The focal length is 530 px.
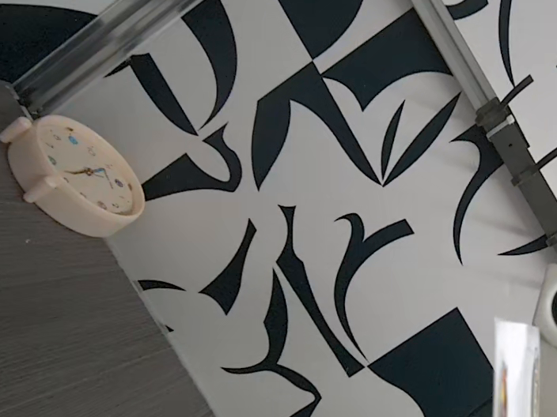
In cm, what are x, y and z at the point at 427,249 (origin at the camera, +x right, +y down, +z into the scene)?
(17.6, 4.3, 63.5)

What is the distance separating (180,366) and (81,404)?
0.460 feet

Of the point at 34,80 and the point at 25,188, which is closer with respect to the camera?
the point at 25,188

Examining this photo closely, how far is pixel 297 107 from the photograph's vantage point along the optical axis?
2.324 feet

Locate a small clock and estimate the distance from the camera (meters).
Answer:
(74, 184), 0.677 meters

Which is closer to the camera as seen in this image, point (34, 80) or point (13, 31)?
point (13, 31)

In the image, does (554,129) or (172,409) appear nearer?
(554,129)

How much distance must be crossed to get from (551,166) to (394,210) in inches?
7.72

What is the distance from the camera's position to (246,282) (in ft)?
2.398

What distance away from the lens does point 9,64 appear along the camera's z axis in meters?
0.790

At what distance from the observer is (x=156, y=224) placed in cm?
78.2

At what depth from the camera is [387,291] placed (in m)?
0.654

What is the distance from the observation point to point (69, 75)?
803 mm

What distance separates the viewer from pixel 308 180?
2.299 feet

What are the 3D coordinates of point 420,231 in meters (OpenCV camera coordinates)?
(0.168, 0.023, 0.639)

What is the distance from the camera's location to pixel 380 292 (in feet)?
2.159

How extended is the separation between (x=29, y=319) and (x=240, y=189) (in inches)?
10.34

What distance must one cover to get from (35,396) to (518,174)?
49.2 centimetres
